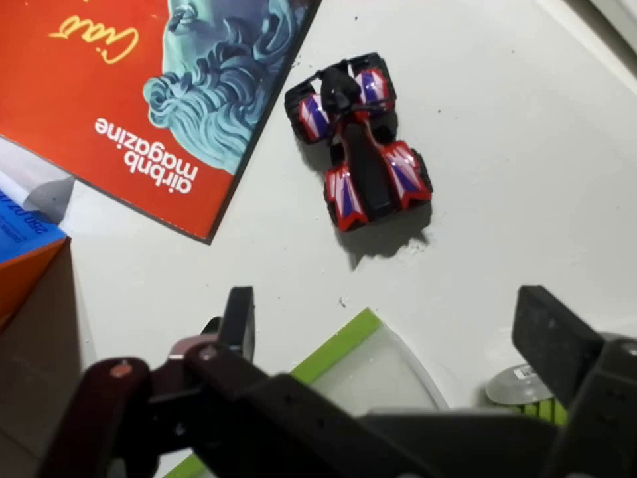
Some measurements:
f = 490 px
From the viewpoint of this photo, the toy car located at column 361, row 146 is 7.8 inches away.
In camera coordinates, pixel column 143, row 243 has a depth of 11.9 inches.
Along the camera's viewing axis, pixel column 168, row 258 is 11.9 inches out.
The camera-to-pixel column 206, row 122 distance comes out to 10.7 inches.
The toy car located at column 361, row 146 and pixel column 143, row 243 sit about 6.7 inches from each other.
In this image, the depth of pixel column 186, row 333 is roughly 12.3 inches.
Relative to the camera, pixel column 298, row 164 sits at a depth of 11.0 inches.
